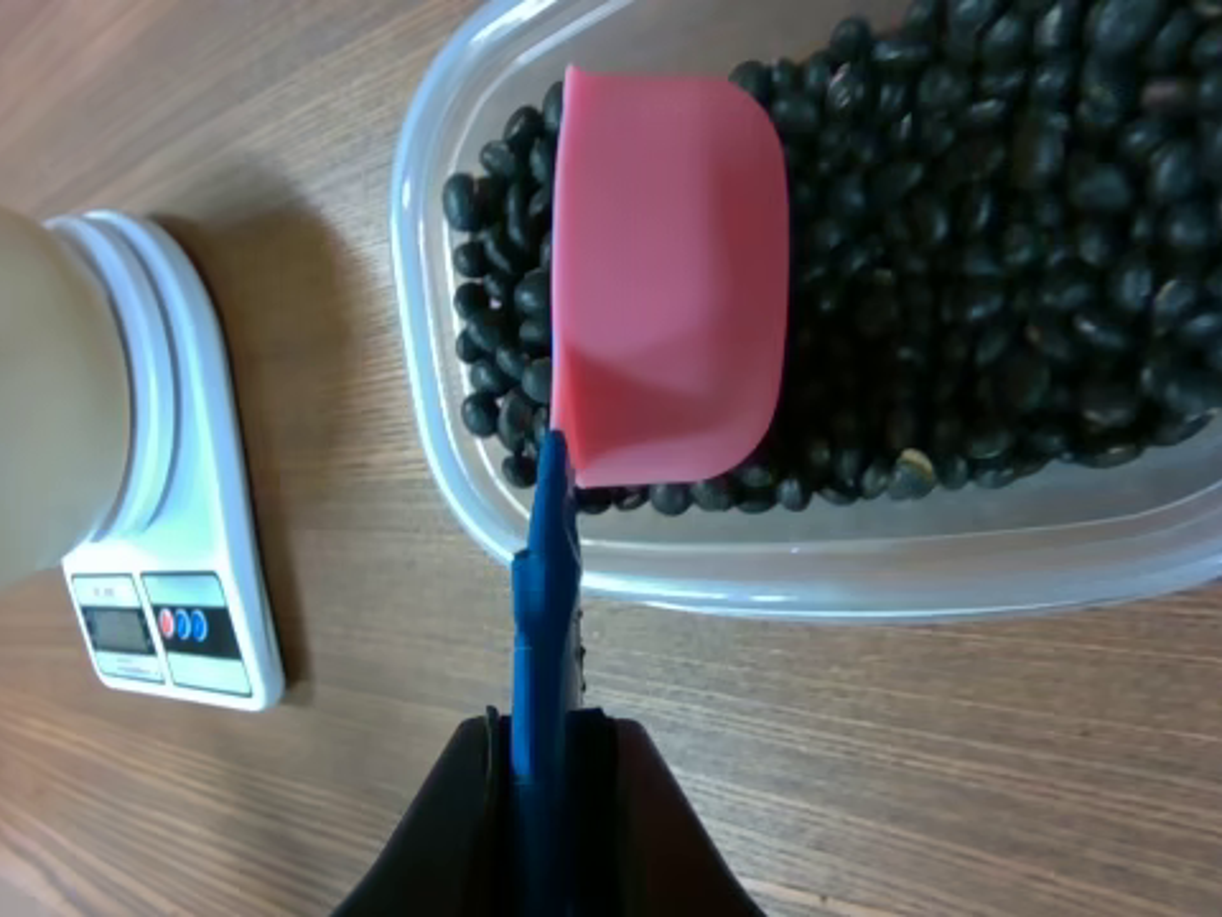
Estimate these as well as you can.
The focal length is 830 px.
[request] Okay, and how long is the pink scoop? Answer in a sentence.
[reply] The longest measurement of the pink scoop is around 6.4cm.
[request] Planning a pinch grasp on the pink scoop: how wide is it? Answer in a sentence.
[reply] The pink scoop is approximately 3.8cm in width.
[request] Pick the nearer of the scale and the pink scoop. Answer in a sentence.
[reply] Looking at the scale and the pink scoop, what sits nearer the lens is the pink scoop.
